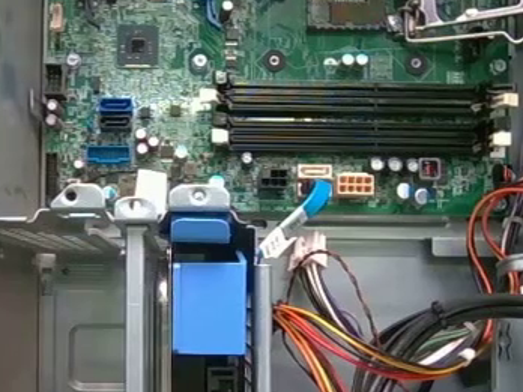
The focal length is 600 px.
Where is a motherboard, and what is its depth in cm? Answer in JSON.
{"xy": [227, 47], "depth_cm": 31.4}
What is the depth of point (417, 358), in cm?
29.8
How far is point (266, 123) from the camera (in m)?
0.308
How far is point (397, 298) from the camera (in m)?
0.324
